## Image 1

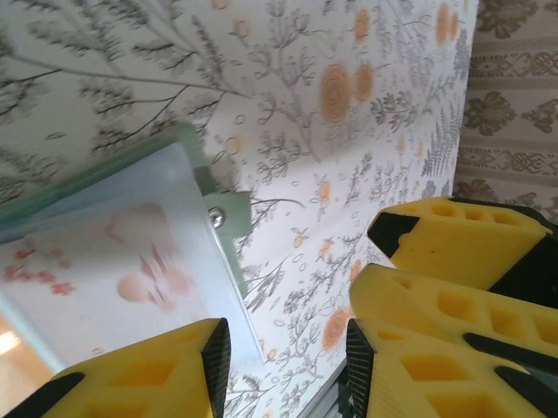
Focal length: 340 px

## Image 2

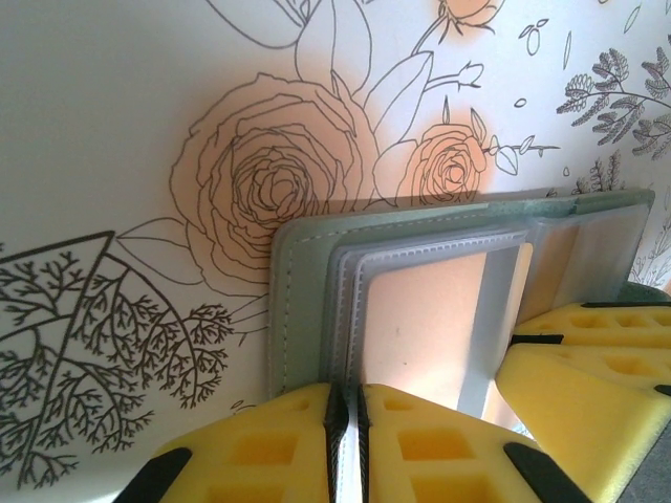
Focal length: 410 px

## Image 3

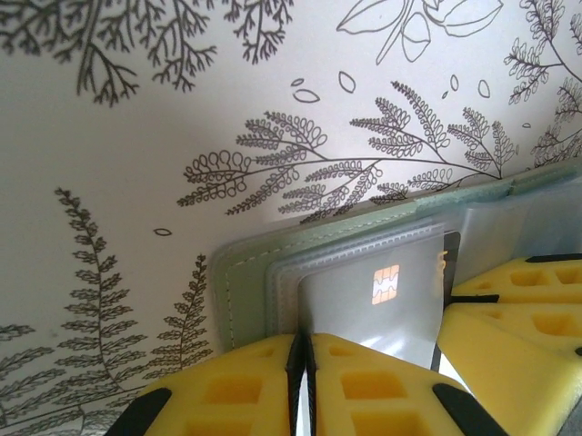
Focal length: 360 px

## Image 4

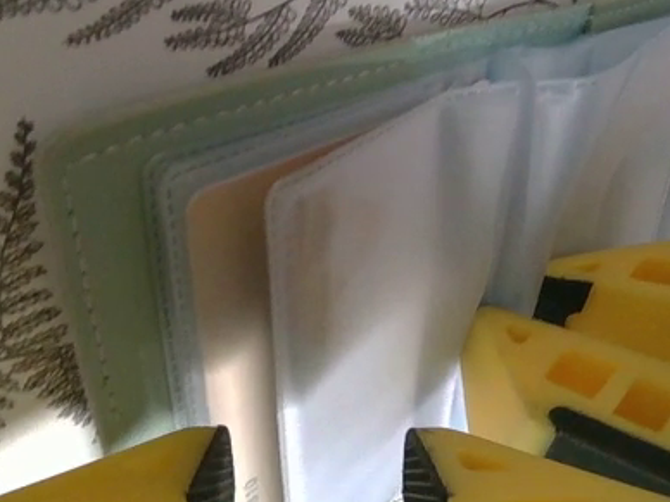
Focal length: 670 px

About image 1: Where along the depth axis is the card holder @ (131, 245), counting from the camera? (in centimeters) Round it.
Maybe 13 cm.
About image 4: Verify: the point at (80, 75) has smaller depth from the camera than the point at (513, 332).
Yes.
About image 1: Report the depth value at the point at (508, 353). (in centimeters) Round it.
The point at (508, 353) sits about 8 cm away.
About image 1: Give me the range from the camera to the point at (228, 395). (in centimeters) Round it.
The camera is 21 cm from the point at (228, 395).
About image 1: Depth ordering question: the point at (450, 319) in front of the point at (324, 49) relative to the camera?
Yes.
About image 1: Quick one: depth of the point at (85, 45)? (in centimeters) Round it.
It's about 11 cm away.
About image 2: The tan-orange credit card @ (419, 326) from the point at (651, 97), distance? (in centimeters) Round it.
About 12 cm apart.
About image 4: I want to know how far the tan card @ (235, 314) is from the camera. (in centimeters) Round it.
10 cm, roughly.
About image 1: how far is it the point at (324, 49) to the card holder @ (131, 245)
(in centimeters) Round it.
About 16 cm apart.
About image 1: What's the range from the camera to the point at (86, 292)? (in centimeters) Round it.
12 cm from the camera.
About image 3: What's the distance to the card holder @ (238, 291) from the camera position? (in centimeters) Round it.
Somewhere near 8 cm.
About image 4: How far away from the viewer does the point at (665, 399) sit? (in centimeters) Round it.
Depth: 11 cm.
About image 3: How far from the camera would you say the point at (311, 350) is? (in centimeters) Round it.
Looks like 8 cm.
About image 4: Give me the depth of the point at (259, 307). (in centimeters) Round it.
Close to 10 cm.
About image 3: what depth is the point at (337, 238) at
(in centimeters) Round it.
The point at (337, 238) sits about 9 cm away.
